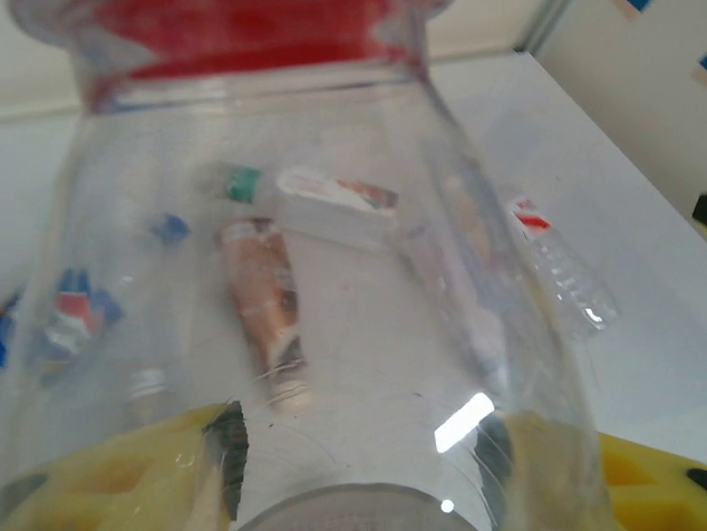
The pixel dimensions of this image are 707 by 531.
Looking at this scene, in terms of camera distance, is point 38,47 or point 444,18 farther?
point 444,18

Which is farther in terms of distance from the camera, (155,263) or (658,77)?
(658,77)

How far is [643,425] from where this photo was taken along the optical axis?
429 mm

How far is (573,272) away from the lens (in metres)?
0.43

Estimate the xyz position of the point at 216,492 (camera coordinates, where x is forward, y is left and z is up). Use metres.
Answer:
(0.077, 0.024, -0.040)

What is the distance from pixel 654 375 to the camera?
1.515 feet

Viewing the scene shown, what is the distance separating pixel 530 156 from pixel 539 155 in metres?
0.02

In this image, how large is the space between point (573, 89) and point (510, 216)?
1.446ft

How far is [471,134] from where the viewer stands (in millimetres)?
593

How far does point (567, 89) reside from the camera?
0.75 metres

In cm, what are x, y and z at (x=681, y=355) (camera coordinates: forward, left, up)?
(48.5, -36.8, -10.1)

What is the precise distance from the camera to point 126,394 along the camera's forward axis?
31.9 cm

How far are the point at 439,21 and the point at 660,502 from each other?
703mm

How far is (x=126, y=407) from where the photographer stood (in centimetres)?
31.4

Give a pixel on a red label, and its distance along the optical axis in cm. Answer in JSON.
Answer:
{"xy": [532, 215], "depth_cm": 44.8}

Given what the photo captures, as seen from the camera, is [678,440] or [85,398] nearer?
[85,398]

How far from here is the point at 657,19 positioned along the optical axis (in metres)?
0.61

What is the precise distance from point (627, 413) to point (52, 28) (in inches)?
25.79
